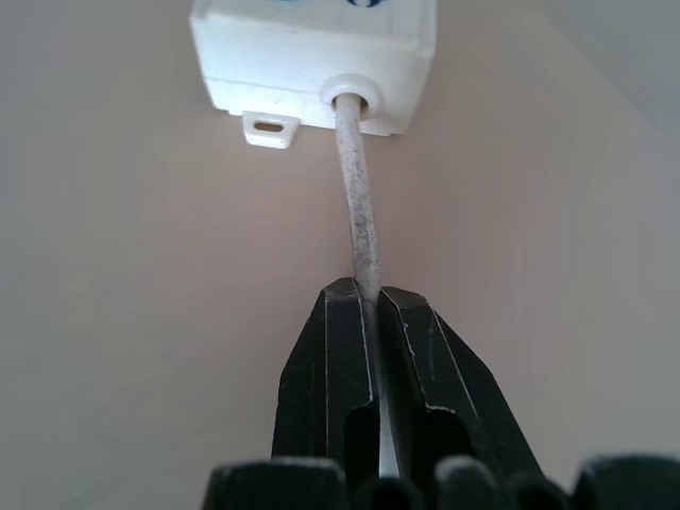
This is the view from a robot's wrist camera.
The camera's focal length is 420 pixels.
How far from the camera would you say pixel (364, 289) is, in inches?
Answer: 3.5 in
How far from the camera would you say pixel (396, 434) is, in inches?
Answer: 2.8 in
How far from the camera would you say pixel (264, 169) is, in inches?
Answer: 5.1 in
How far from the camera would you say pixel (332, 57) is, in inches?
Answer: 4.2 in
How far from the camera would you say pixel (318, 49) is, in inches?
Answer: 4.1 in
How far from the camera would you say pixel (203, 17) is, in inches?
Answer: 3.9 in
